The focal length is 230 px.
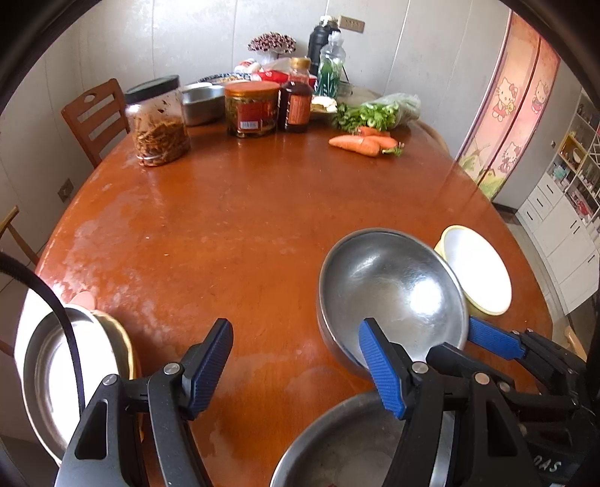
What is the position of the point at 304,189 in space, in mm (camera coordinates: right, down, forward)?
(9, -94, 288)

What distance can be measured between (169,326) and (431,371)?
18.8 cm

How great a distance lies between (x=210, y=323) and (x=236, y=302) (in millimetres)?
28

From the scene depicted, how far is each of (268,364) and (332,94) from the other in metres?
0.640

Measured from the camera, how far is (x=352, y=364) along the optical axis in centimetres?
12.3

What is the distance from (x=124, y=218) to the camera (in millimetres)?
232

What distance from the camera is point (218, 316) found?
0.591 ft

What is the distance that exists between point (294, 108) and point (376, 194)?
0.218 m

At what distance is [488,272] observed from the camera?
20.9cm

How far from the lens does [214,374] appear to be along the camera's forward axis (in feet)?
0.282

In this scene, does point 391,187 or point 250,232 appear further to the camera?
point 391,187

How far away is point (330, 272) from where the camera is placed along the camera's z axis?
0.153 m

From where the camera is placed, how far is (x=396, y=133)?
48.3 centimetres

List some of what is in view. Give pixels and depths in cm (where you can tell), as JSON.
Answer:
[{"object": "worn brown bench", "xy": [233, 225], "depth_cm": 23.9}, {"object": "sauce bottle", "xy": [298, 101], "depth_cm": 33.5}, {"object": "round reddish wooden counter", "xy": [244, 210], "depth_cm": 25.4}, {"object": "cartoon-cat door panel", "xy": [506, 112]}, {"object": "orange-lidded jar", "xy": [252, 109], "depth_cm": 32.1}]

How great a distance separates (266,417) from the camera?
0.139m

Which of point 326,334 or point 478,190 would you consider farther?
point 478,190

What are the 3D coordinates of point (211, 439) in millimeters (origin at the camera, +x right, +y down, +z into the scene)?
(-63, 130, 122)

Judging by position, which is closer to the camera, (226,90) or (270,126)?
(226,90)
